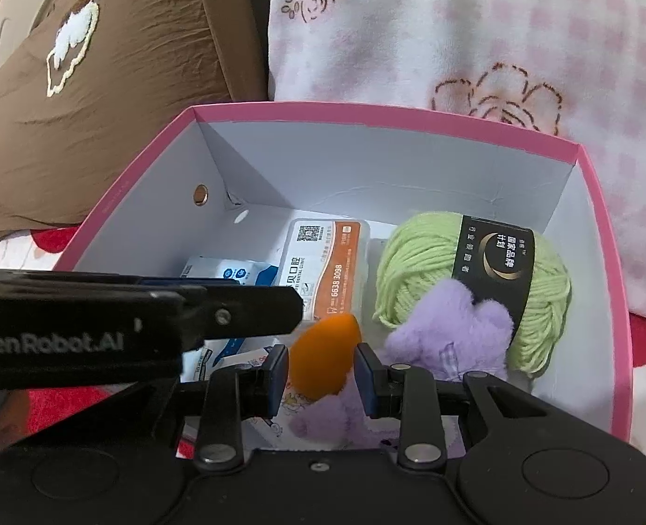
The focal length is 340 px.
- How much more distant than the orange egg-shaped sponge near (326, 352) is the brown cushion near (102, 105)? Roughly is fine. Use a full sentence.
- Behind the orange egg-shaped sponge near (326, 352), at a greater camera distance, sits the brown cushion near (102, 105), by 9 centimetres.
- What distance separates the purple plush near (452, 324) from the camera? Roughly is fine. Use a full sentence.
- The purple plush near (452, 324) is at a depth of 15 centimetres.
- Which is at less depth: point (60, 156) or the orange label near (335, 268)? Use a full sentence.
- Looking at point (60, 156) and the orange label near (335, 268), the camera sits closer to the orange label near (335, 268).
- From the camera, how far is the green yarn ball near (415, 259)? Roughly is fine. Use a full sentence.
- The green yarn ball near (415, 259) sits 18 centimetres from the camera.
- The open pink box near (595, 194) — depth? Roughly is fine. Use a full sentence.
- The camera sees the open pink box near (595, 194) at a depth of 14 centimetres.
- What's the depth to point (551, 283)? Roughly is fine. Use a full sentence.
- From the lens, point (551, 283) is about 16 centimetres away.
